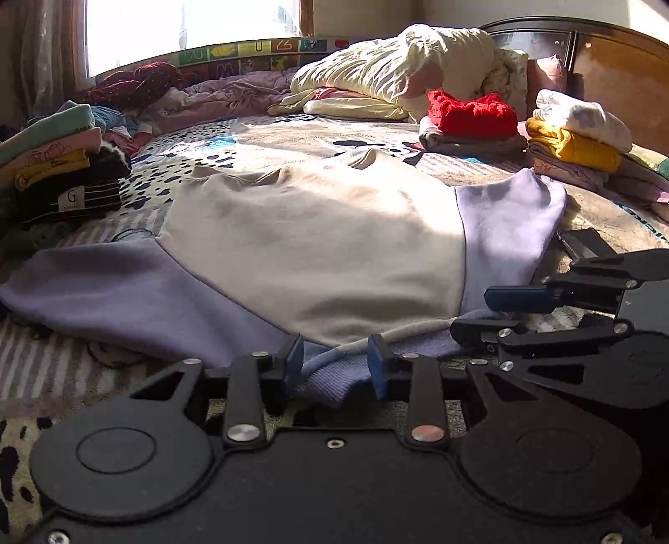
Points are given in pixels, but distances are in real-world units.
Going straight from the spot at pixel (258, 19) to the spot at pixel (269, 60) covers 293 mm.
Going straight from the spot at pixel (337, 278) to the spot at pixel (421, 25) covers 1191 mm.
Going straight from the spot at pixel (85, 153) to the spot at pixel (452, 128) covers 663 mm.
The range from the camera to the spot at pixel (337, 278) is 231 mm.
